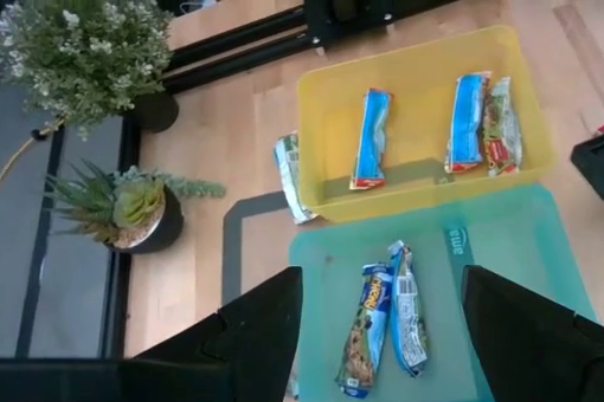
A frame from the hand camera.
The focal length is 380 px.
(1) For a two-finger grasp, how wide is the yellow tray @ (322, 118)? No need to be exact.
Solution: About 10 in.
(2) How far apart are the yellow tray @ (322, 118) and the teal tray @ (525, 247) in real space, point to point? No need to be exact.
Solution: About 12 in.
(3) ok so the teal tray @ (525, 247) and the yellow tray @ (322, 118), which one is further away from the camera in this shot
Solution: The yellow tray.
